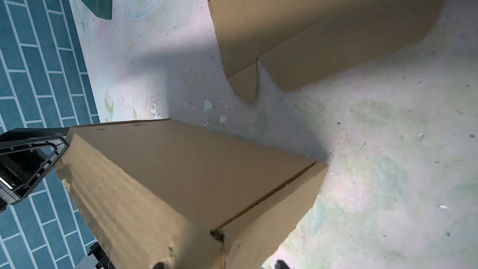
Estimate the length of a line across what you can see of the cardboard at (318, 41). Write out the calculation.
True span ≈ 19.9 cm
Endpoints: (217, 41), (418, 41)
Apparent span = 418 − 217 = 201 px
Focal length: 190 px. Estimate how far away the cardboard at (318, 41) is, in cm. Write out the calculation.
Depth = focal length × true span ÷ apparent span = 190 × 19.9 ÷ 201 = 18.8 cm
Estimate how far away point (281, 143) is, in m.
0.242
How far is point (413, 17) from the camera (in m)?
0.142
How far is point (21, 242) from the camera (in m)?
0.558
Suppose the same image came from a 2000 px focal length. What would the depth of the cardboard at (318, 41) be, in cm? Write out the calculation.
Depth = focal length × true span ÷ apparent span = 2000 × 19.9 ÷ 201 = 198.0 cm
